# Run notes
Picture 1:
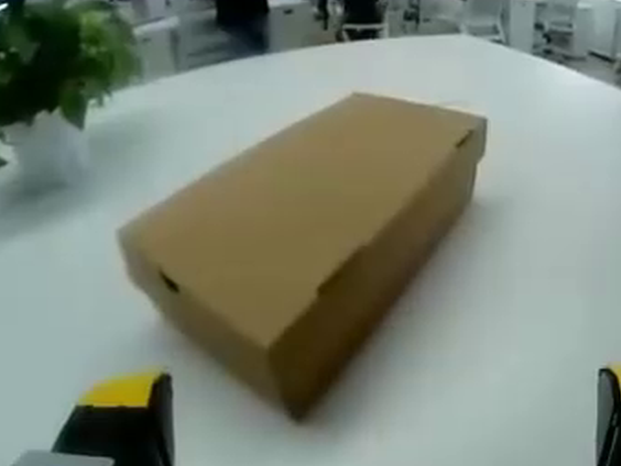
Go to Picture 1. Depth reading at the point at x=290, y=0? 284.9 cm
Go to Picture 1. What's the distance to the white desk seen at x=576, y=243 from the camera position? 30.6 cm
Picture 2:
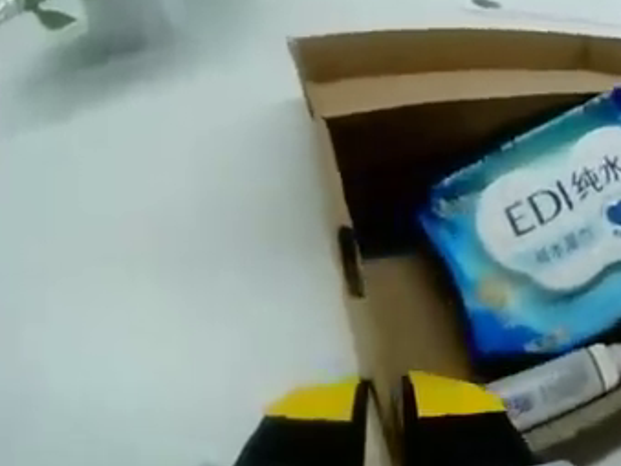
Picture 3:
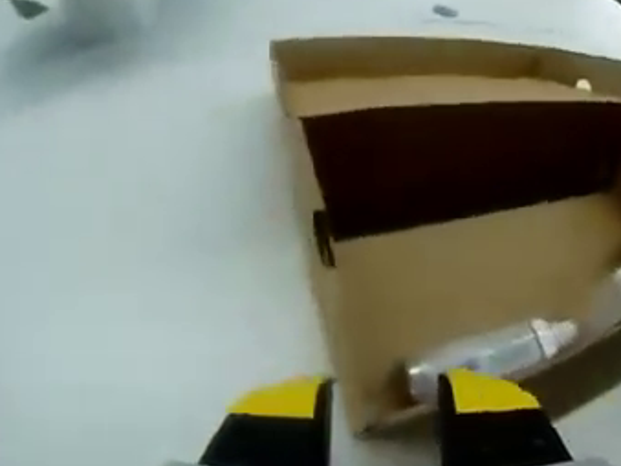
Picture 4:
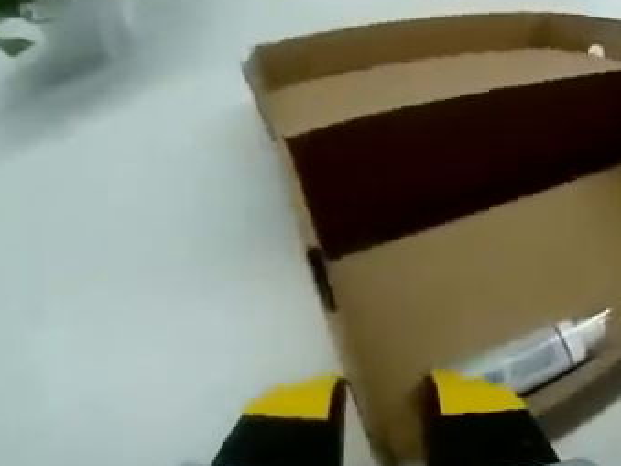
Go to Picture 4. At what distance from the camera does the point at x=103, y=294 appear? 25.9 cm
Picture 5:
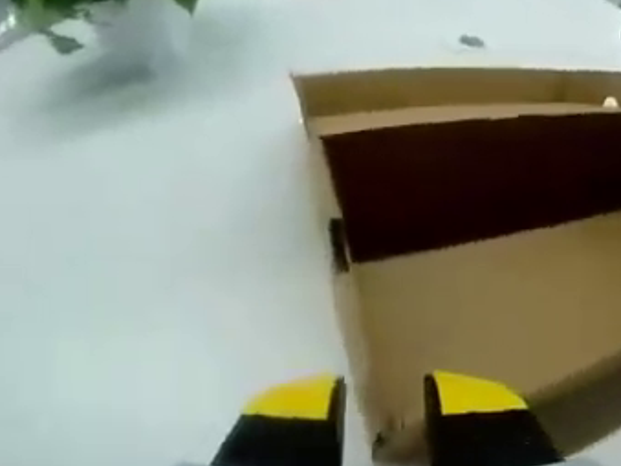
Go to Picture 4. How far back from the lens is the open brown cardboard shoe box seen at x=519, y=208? 24.5 cm
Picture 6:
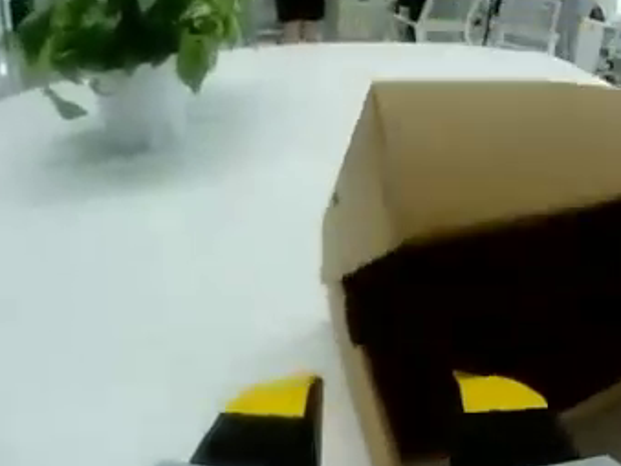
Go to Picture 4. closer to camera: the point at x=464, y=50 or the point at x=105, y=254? The point at x=105, y=254
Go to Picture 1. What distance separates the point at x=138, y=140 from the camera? 63.8 cm
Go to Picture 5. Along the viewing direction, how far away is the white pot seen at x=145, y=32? 44.0 cm
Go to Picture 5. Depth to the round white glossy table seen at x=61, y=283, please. 26.8 cm
